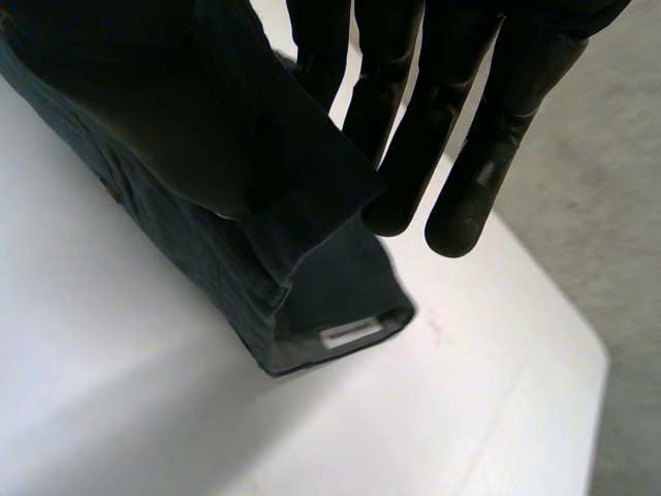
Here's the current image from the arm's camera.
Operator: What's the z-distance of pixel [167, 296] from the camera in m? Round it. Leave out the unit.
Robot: 0.29
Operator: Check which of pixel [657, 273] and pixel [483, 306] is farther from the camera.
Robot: pixel [657, 273]
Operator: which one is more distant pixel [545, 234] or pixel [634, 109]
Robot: pixel [545, 234]
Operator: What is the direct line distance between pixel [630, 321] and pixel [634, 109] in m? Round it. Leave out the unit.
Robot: 0.34
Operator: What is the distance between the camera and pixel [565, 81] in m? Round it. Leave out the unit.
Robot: 0.64
